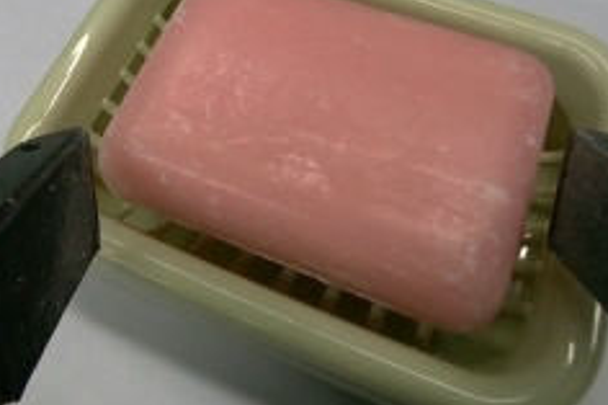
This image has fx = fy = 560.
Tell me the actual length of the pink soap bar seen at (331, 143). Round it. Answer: 8 centimetres.
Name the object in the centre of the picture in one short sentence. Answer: It is a pink bar of soap.
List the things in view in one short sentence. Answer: A pink bar of soap, a pale green slatted dish, a pale surface and two dark gripper fingers are in view.
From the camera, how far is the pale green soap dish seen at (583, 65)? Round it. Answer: 12 centimetres.
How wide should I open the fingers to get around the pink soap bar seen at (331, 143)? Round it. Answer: 5 centimetres.
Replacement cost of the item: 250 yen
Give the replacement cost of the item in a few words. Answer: 250 yen
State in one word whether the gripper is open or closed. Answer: Open
